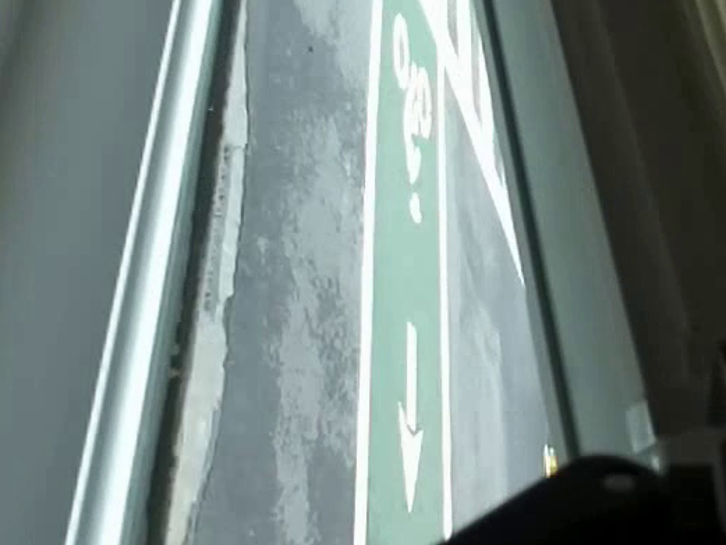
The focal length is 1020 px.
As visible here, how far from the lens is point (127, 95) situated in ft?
1.151

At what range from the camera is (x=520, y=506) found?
0.370ft

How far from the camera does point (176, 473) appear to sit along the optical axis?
12.17 inches

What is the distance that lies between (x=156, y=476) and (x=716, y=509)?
0.214 metres

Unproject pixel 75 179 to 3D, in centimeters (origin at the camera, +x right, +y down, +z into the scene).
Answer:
(-8.4, -2.8, 33.4)

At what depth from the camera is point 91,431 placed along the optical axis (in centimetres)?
28.5

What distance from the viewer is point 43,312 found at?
0.307 metres

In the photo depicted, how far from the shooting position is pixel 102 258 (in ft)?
1.032

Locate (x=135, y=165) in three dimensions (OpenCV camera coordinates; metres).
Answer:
(-0.067, -0.032, 0.333)

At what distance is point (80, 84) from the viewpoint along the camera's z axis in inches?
14.03

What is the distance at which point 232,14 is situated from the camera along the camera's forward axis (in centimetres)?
40.7

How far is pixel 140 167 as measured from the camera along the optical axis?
1.089ft

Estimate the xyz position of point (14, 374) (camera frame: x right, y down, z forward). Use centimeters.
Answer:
(-9.0, 2.7, 29.7)
